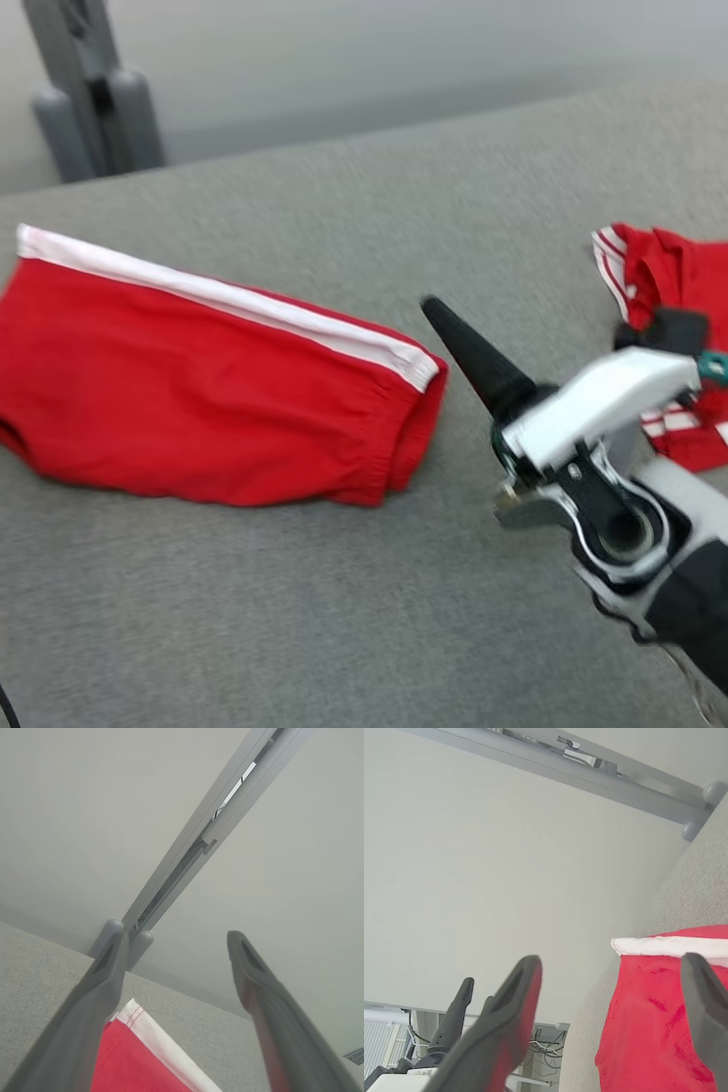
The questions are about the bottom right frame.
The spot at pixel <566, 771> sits 54.2cm from the camera.
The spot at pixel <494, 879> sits 73.6cm from the camera.
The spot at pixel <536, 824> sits 62.9cm from the camera.
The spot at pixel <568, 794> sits 57.4cm from the camera.
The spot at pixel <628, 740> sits 49.4cm from the camera.
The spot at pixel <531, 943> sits 88.0cm from the camera.
